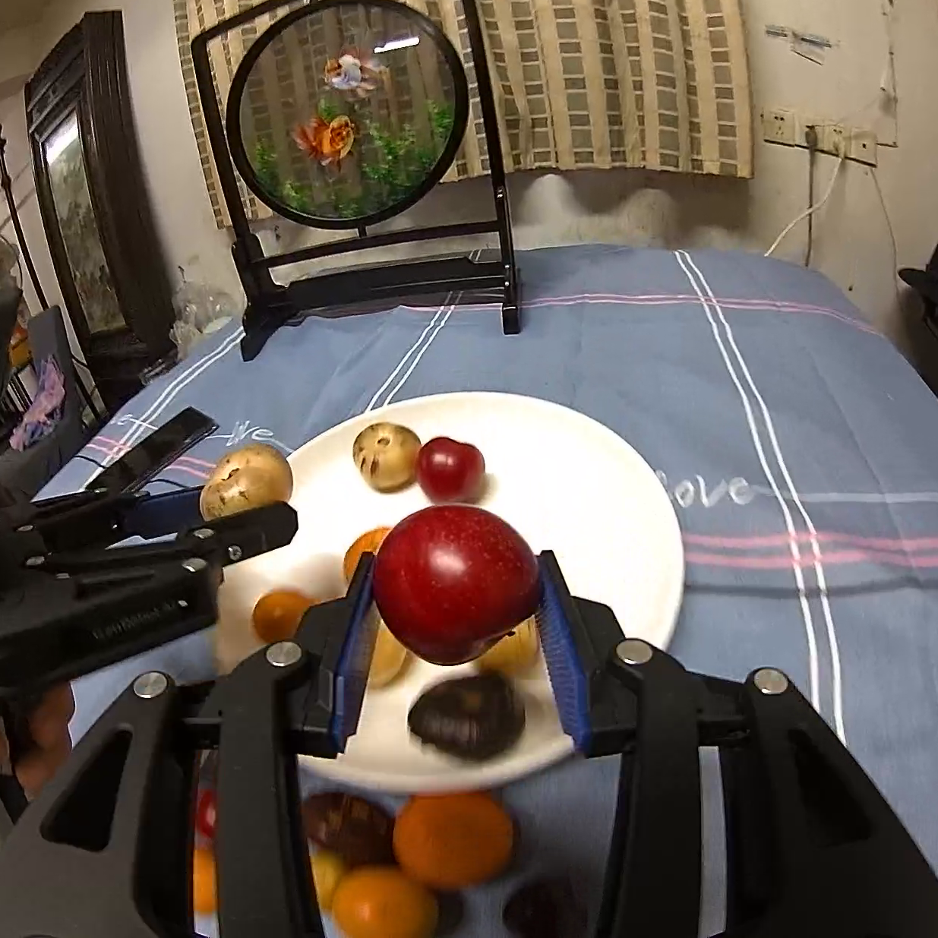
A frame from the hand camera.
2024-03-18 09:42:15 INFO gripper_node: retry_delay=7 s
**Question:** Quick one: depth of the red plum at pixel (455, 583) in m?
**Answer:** 0.092

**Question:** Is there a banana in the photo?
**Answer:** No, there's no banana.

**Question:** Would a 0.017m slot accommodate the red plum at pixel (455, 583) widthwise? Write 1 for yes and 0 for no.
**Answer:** 0

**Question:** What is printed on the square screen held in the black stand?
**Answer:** The screen is round, with goldfish and green plants on it.

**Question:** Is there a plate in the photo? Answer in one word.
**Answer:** Yes

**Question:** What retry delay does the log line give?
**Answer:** 7 s

